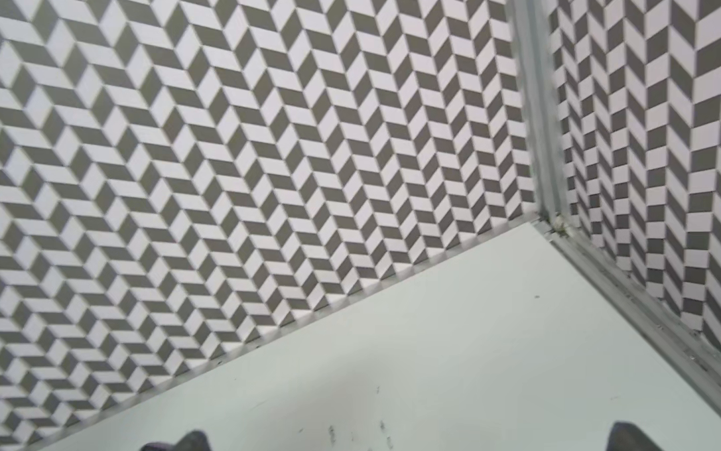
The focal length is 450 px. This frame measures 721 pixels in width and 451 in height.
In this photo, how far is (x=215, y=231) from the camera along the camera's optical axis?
1.699 ft

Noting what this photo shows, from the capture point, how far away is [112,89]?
0.42 metres

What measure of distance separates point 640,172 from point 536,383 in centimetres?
20.1

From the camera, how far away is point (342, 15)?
1.403 feet

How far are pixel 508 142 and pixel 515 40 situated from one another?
0.12 m

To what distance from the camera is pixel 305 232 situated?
0.54 metres

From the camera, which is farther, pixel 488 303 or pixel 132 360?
pixel 132 360

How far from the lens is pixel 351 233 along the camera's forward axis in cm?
55.3

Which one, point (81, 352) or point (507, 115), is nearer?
point (507, 115)

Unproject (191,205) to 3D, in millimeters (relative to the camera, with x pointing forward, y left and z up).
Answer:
(496, 184, 21)

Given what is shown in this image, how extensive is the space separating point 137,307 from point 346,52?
37.2 cm

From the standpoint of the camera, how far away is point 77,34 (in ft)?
1.30

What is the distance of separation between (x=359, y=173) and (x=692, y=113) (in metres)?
0.32

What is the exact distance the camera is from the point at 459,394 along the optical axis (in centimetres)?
43.5

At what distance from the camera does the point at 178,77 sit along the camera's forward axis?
0.43m

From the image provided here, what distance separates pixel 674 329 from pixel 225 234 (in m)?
0.47

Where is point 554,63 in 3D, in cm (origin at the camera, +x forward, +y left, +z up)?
(45.4, -20.7, 16.1)

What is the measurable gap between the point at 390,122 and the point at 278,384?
12.11 inches

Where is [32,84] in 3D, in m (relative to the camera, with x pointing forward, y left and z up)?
(0.410, 0.297, 0.121)

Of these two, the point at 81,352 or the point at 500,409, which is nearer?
the point at 500,409

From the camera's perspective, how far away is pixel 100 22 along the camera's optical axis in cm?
39.4

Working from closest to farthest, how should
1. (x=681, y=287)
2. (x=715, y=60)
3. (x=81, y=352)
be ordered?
(x=715, y=60) < (x=681, y=287) < (x=81, y=352)

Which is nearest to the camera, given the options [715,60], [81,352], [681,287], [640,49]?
[715,60]
